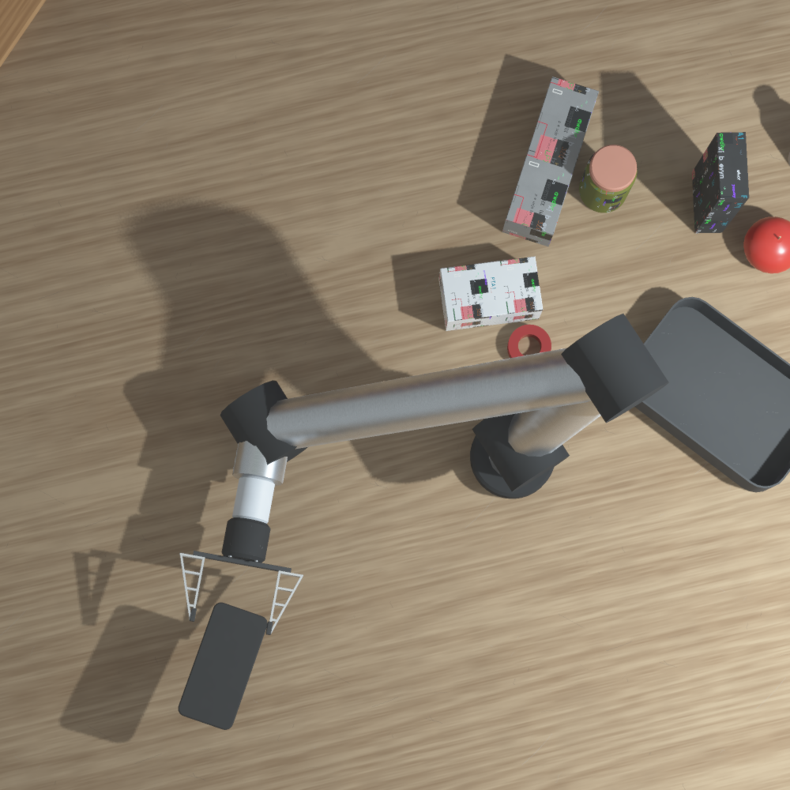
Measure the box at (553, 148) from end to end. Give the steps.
True span ≈ 22.1 cm
Opposite edges: (525, 238), (575, 83)
Span in pixels = sqrt((575 - 525)^2 + (238 - 83)^2) = 163 px
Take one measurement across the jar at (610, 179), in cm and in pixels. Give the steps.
True span ≈ 6.6 cm
Opposite edges: (586, 167), (630, 189)
Span in pixels = sqrt((630 - 586)^2 + (189 - 167)^2) = 49 px
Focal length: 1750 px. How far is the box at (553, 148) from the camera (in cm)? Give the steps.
Depth = focal length * true span / span in pixels = 1750 * 22.1 / 163 = 237.3 cm
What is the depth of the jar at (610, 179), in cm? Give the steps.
Depth = focal length * true span / span in pixels = 1750 * 6.6 / 49 = 235.7 cm
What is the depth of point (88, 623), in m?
2.338
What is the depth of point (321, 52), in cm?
246.4
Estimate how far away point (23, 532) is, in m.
2.357
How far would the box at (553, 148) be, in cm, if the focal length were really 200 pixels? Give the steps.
Depth = focal length * true span / span in pixels = 200 * 22.1 / 163 = 27.1 cm
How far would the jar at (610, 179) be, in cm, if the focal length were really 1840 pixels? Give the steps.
Depth = focal length * true span / span in pixels = 1840 * 6.6 / 49 = 247.8 cm
